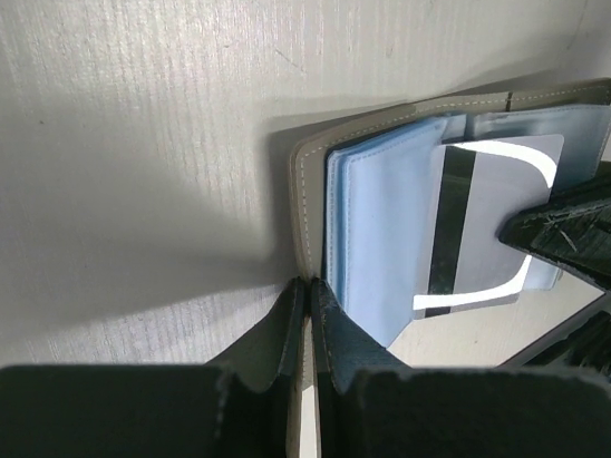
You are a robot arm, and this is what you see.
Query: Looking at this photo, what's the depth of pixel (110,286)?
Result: Around 4.7 in.
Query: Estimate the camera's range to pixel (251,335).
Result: Around 3.7 in.
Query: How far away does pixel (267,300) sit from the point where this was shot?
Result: Around 6.0 in.
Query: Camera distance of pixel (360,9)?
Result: Around 5.0 in.
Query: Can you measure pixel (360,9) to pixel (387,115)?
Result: Around 1.3 in.
